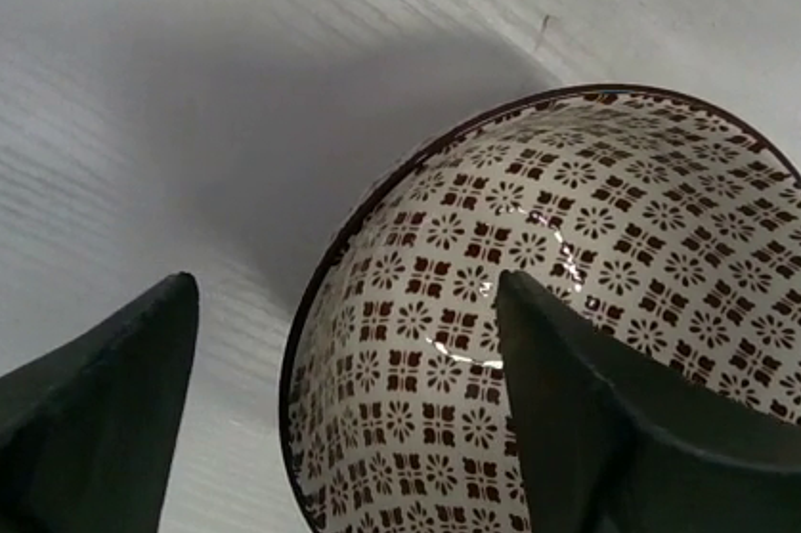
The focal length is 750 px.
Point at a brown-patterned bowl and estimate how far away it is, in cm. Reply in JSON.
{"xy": [639, 199], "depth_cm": 17.7}
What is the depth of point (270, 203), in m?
0.18
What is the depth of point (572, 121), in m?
0.15
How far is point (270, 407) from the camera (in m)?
0.20
